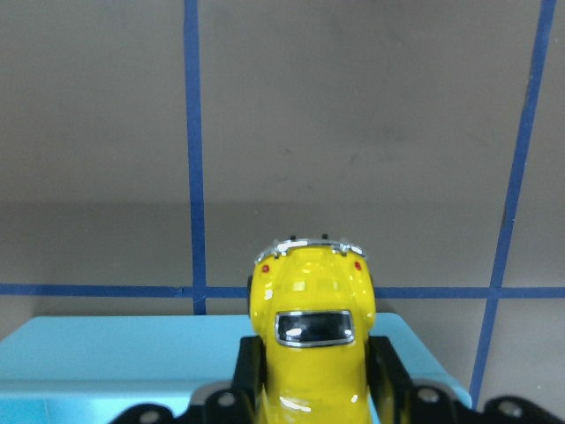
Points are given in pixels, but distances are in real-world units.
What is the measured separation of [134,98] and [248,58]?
8.3 centimetres

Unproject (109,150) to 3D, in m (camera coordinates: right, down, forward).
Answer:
(-0.124, -0.044, 0.292)

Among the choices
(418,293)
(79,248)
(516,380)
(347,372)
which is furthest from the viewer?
(516,380)

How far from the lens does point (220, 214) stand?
12.15 inches

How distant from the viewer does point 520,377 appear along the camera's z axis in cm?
36.1

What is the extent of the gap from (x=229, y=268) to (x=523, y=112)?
246 millimetres

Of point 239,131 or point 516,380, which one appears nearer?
point 239,131

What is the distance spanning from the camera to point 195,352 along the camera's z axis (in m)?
0.275

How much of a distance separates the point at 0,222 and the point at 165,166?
0.433 ft

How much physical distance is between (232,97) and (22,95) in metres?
0.144

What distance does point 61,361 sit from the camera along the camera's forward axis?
0.262 meters

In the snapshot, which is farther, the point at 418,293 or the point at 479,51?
the point at 418,293

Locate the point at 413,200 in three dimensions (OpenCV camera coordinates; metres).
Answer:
(0.098, -0.008, 0.311)

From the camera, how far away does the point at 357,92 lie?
0.941 ft

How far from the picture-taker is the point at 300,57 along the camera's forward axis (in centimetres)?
27.9

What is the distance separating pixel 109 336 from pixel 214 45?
217mm

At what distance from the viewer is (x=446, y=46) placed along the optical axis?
28.0 cm

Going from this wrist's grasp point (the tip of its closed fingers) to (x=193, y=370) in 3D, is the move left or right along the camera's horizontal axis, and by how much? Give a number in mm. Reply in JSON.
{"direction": "left", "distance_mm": 68}

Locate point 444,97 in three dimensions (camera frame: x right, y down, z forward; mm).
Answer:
(113, -81, 290)

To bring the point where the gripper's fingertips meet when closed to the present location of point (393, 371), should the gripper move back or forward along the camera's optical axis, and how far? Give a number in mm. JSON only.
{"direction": "back", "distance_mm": 37}

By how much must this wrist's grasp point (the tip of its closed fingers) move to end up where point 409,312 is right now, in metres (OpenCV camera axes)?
(0.091, 0.025, 0.178)

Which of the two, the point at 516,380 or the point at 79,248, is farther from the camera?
the point at 516,380

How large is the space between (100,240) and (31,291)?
7.3 cm

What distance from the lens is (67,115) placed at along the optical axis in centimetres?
28.4

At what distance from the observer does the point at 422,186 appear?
30.8cm

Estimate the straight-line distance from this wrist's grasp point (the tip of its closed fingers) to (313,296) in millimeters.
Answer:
33

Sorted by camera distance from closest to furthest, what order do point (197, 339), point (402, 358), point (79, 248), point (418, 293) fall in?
point (402, 358), point (197, 339), point (79, 248), point (418, 293)
